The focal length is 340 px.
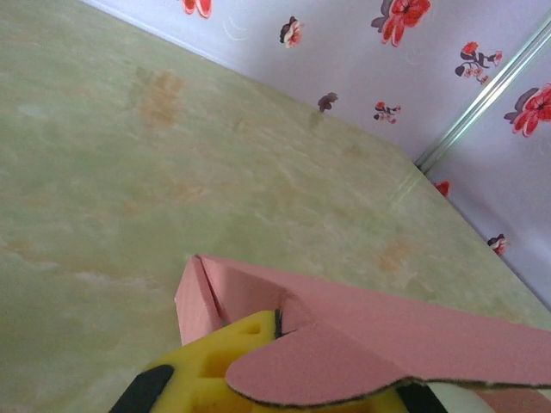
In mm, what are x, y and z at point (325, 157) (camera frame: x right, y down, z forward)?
(70, -68, 474)

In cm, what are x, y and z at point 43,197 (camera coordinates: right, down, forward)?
(-13.3, -0.5, 19.2)

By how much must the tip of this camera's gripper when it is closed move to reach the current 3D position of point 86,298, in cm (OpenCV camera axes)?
(-9.2, 1.5, 6.6)

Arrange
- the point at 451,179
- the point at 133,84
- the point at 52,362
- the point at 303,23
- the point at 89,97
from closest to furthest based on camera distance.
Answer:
the point at 52,362
the point at 89,97
the point at 133,84
the point at 303,23
the point at 451,179

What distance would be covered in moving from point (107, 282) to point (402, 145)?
72.3 centimetres

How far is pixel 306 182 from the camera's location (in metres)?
0.38

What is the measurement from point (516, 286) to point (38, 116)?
592 millimetres

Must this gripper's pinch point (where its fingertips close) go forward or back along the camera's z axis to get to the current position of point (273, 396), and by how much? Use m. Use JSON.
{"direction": "back", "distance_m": 0.041}

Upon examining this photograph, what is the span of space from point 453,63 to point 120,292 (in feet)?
2.36

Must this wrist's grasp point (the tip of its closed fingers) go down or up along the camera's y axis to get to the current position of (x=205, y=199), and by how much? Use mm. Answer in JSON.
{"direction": "up", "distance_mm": 35}

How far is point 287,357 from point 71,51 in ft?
1.27

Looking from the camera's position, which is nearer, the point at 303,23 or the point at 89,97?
the point at 89,97

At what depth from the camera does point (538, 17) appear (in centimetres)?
63.2

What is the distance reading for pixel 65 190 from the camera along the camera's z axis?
0.20m

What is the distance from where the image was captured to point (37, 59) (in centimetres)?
29.5

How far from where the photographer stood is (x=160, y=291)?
18.5 centimetres

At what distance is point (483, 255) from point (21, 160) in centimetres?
56.5

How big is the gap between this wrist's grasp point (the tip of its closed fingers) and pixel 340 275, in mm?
195

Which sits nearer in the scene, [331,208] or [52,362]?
[52,362]

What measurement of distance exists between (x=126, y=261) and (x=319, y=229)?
182 millimetres

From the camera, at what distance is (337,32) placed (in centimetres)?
56.2

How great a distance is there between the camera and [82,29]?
387 mm

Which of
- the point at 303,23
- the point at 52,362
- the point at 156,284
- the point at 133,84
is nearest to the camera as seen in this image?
the point at 52,362

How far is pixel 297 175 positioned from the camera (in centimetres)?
38.5

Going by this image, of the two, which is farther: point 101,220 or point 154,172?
point 154,172

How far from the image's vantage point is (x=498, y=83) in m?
0.69

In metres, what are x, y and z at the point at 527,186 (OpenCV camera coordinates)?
(0.465, -0.037, 0.619)
